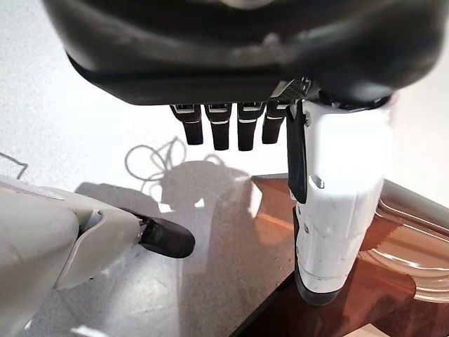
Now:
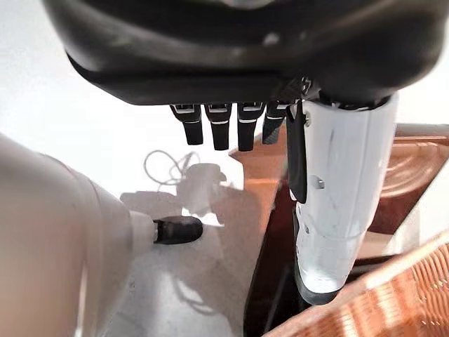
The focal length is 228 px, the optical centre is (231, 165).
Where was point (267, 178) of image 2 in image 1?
[283, 221]
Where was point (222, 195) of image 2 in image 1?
[228, 219]
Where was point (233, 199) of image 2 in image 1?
[238, 228]
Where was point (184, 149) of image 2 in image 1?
[209, 154]
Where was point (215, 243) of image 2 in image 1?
[201, 269]
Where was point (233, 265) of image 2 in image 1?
[210, 304]
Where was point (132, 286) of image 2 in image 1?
[92, 281]
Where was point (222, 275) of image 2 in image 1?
[193, 310]
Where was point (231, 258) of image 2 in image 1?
[211, 294]
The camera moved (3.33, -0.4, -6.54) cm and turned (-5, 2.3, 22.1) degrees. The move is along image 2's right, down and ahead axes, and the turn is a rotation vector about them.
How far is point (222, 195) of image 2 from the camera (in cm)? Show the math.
Same point in image 1: (228, 219)
Lens distortion: small
Corrected for the turn = (228, 219) rotated by (5, -2.3, -22.1) degrees = (236, 198)
Shift in x = 236 − 222 = 14 px
Pixels from centre = 236 − 231 = 5 px
Depth = (focal length × move right − pixels from centre × move ahead) / shift = (228 × 3.33 − 5 × (-6.54)) / 14 = (759.24 − (-32.7)) / 14 = 791.94 / 14 = 56.6 cm
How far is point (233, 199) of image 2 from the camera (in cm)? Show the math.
Same point in image 1: (238, 228)
Lens distortion: small
Corrected for the turn = (238, 228) rotated by (5, -2.3, -22.1) degrees = (248, 202)
Shift in x = 248 − 233 = 15 px
Pixels from centre = 248 − 231 = 17 px
Depth = (focal length × move right − pixels from centre × move ahead) / shift = (228 × 3.33 − 17 × (-6.54)) / 15 = (759.24 − (-111.18)) / 15 = 870.42 / 15 = 58.0 cm
